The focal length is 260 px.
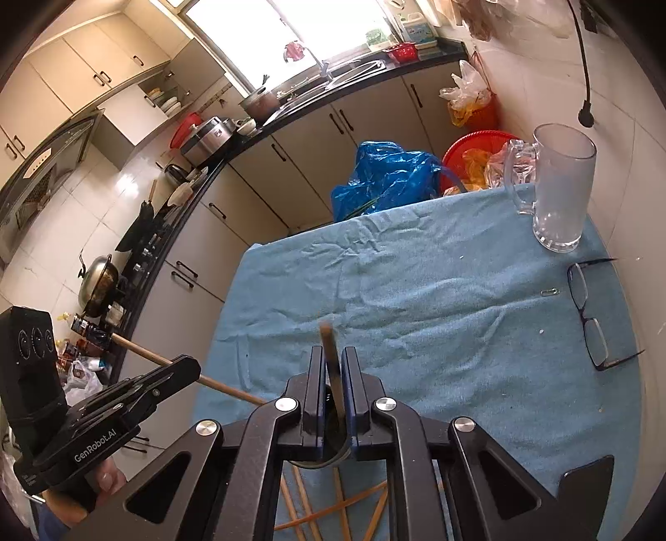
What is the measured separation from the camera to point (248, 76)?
1303 mm

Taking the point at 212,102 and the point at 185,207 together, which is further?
the point at 212,102

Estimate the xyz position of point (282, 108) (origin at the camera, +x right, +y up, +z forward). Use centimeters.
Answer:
(-28.2, 110.4, 128.3)

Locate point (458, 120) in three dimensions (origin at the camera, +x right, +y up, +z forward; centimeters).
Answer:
(50.1, 64.2, 73.7)

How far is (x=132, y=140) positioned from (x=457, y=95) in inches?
64.06

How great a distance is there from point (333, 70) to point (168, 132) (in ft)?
4.266

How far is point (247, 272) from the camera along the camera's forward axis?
0.546m

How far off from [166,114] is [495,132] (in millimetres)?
1902

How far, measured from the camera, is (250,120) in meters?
1.280

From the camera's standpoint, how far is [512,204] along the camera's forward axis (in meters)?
0.303

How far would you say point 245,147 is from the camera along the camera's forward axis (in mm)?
1242

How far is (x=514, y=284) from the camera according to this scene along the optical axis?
25.1 cm

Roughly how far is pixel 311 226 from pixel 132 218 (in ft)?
4.071

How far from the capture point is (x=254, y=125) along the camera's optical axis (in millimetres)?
1283

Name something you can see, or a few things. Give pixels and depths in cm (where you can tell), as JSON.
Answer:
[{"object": "glass mug", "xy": [562, 192]}, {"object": "towel", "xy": [416, 291], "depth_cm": 31.9}, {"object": "paper clip", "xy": [550, 290]}]

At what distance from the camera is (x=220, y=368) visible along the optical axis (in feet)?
1.416

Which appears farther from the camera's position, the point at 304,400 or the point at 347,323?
the point at 347,323

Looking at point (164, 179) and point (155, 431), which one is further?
point (164, 179)
